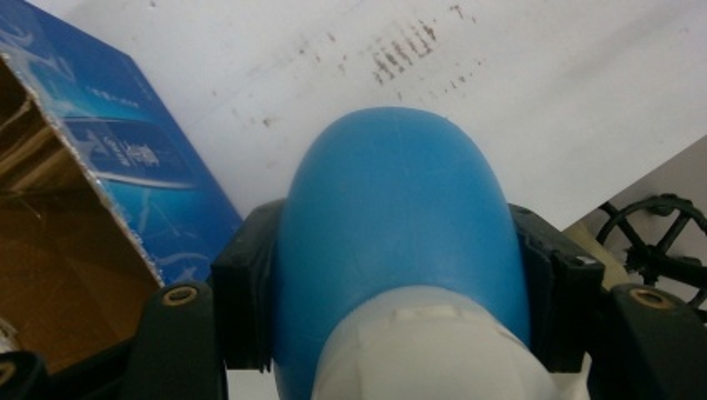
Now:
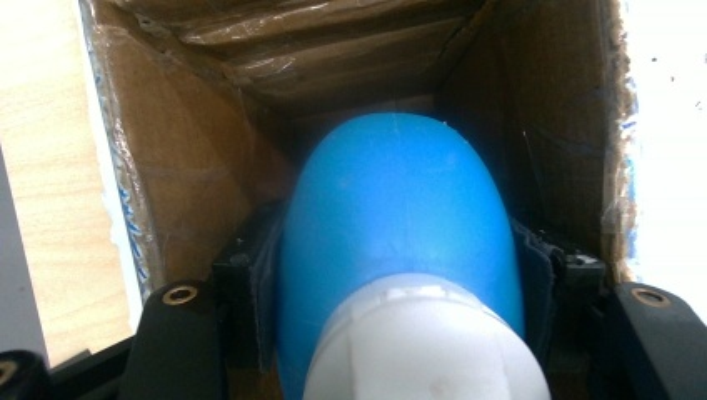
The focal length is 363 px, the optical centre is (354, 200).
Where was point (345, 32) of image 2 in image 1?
[43, 154]
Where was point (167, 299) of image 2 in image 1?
on the gripper
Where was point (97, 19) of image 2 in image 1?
out of view
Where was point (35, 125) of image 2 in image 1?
out of view
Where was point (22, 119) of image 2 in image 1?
out of view
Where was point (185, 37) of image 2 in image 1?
out of view
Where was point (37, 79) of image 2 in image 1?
out of view
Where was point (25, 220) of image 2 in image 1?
out of view
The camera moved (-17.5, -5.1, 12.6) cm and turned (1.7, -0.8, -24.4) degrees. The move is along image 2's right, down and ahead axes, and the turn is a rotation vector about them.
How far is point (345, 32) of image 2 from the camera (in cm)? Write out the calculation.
In image 1: (43, 154)
Lens distortion: small
Without the rotation = (43, 154) rotated by (-1.7, 0.8, 24.4) degrees = (98, 44)
Disparity in x = 98 - 345 = -247 px
Pixels from centre = 98 - 354 = -256 px
Depth = (focal length * move right - pixels from centre * move ahead) / disparity = (363 * (-17.5) - (-256) * 12.6) / (-247) = (-6352.5 - (-3225.6)) / (-247) = -3126.9 / (-247) = 12.7 cm
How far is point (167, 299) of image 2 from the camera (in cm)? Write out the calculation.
In image 1: it moves with the camera, so can't triangulate
Estimated depth ~ 6.5 cm
